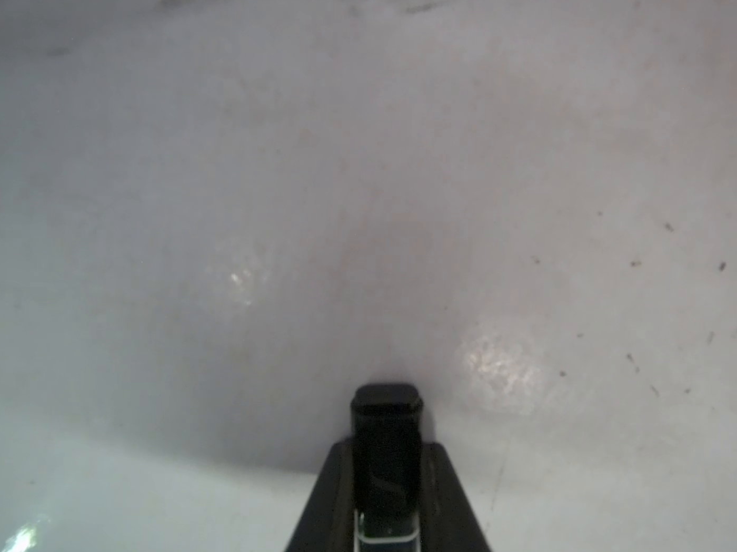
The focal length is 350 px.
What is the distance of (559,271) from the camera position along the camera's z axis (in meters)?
0.076

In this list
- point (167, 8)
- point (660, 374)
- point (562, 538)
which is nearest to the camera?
point (167, 8)

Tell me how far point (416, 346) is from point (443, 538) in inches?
1.38

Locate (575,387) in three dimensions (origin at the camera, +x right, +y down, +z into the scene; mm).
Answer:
(52, 26, 86)

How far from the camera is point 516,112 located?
6.5cm

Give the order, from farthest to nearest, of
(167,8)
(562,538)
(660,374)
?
1. (562,538)
2. (660,374)
3. (167,8)

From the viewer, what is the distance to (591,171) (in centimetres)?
6.8

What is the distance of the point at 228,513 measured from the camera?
103 millimetres

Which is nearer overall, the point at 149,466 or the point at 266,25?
the point at 266,25

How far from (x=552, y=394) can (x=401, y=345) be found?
0.041 meters

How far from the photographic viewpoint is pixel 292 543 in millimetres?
66

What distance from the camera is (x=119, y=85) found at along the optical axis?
6.7 centimetres

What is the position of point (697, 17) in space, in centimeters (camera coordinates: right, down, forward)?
(6.0, -4.4, 5.8)

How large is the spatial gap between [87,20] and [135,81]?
0.42 inches

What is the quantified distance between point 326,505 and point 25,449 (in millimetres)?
79

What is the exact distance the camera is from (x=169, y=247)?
77mm

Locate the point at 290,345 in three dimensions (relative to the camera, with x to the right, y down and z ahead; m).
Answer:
(-0.018, 0.015, 0.085)

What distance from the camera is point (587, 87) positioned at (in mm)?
63

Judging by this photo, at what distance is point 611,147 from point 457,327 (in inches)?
1.87

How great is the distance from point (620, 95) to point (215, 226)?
8.4 centimetres

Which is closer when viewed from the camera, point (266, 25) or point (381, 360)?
point (266, 25)

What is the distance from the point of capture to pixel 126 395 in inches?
3.54
